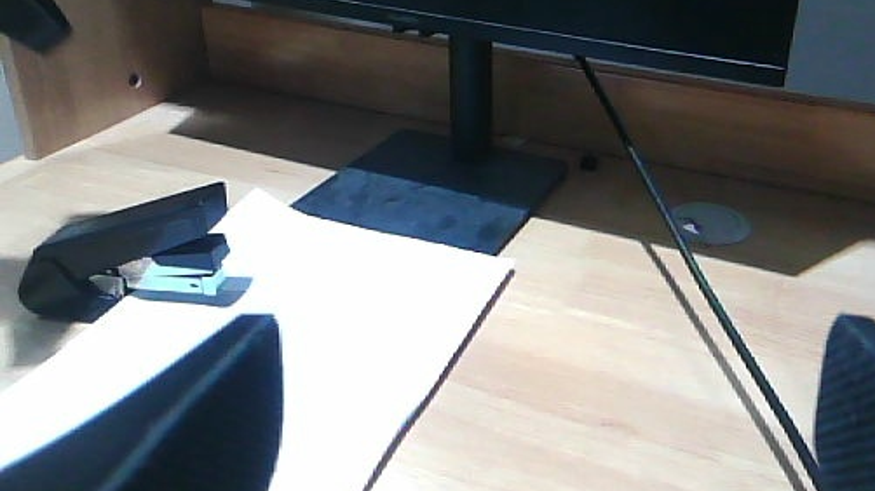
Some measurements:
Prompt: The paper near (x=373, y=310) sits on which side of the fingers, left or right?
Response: Left

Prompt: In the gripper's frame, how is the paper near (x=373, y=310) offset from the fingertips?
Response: Left by 10.9 centimeters / down by 21.5 centimeters / forward by 37.9 centimeters

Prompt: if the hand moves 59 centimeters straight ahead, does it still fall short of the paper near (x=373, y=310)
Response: No

